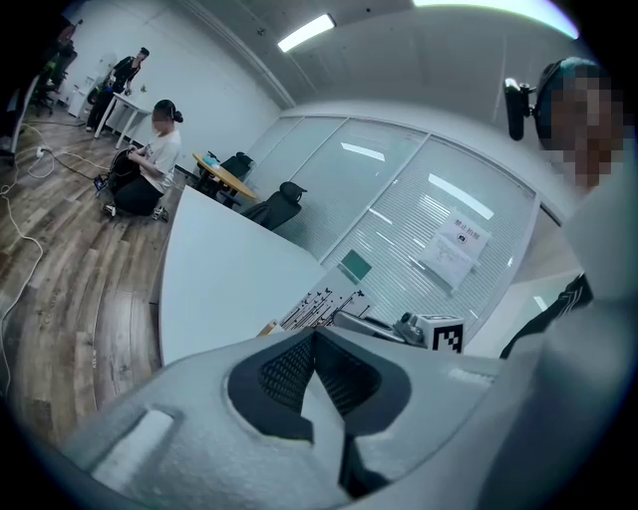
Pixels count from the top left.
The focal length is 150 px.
distant one of the table near (219, 268), the card near (324, 307)	The table
sensor-to-pixel (308, 200) distance	157.1cm
pixel (194, 161) observed depth	267.3cm
